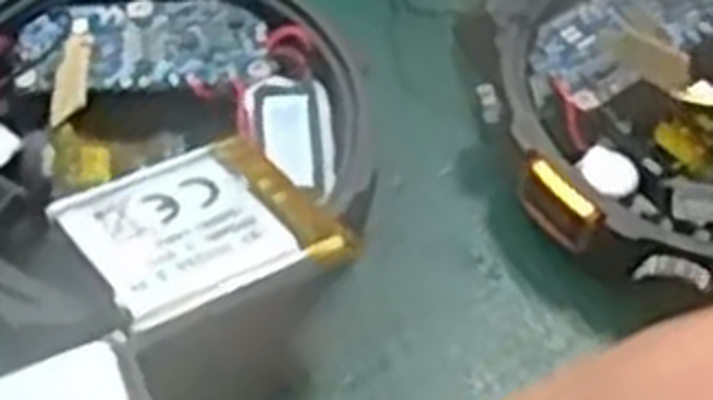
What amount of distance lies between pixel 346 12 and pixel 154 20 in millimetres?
25

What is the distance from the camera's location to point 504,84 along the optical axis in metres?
0.170

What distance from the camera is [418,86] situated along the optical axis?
0.599 ft

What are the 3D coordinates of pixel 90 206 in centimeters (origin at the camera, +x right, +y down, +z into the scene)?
(-2.6, 0.1, 15.3)

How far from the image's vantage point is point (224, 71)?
0.173m

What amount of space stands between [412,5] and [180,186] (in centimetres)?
4.6

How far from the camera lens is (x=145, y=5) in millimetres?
177

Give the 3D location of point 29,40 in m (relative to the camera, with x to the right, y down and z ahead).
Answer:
(-0.037, -0.018, 0.175)

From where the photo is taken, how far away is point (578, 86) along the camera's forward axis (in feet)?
0.567

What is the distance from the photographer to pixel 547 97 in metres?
0.168

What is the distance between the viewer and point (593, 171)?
6.62 inches

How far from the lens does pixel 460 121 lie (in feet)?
0.589

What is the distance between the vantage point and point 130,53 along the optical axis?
17.4 cm

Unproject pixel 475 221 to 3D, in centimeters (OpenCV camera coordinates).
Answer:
(1.3, 0.2, 17.4)
